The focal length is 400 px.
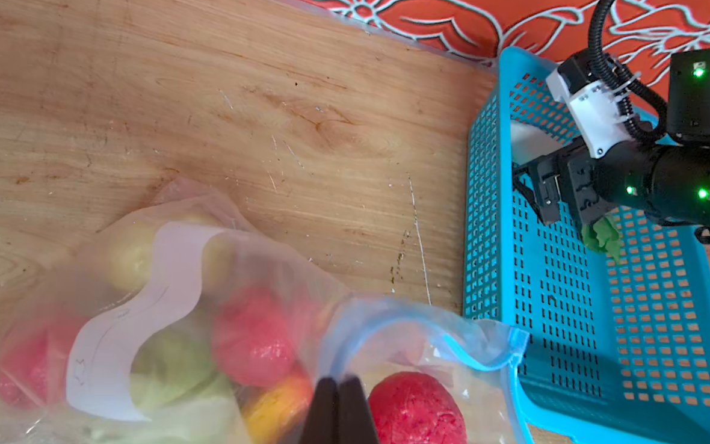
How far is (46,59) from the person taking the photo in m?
0.346

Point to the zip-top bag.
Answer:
(179, 269)

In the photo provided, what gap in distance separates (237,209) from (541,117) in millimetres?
390

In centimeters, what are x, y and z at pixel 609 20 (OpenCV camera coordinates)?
(34.0, -25.5, 53.3)

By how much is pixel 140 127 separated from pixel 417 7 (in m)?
0.373

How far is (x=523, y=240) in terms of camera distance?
1.659ft

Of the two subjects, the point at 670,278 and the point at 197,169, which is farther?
the point at 670,278

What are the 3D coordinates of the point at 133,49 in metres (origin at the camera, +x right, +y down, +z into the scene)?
(-0.225, -0.164, 0.382)

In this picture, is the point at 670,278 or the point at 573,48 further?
the point at 573,48

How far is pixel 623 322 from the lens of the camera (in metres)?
0.500

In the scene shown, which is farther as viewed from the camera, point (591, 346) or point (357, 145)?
point (591, 346)

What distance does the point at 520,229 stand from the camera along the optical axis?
50.9 cm

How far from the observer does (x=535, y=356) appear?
46.3cm

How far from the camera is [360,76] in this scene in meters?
0.486

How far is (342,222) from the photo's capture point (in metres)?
0.421

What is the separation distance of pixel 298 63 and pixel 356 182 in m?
0.150

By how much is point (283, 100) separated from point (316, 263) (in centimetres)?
17.2

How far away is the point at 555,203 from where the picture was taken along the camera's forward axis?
0.424m
